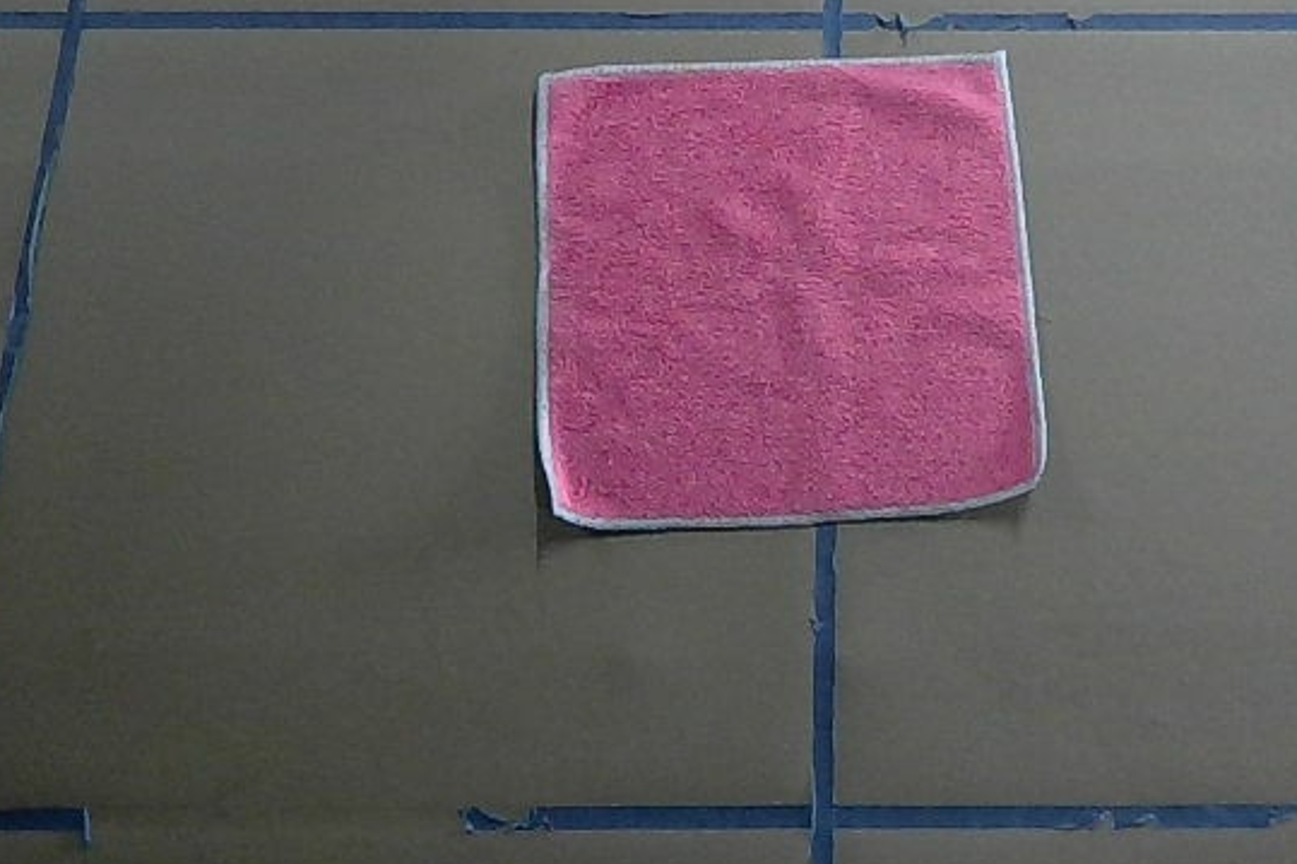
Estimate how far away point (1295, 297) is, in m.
0.847
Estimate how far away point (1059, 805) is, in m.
0.760
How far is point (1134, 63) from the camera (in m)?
0.892
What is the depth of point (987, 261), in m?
0.848
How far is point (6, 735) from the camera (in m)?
0.763
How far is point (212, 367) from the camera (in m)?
0.826
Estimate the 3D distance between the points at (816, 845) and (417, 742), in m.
0.187
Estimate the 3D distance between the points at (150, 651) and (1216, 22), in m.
0.613
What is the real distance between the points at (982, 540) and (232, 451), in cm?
36.5
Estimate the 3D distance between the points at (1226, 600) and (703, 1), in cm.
40.6
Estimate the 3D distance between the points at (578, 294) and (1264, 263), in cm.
34.6
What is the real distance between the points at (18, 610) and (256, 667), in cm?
11.9
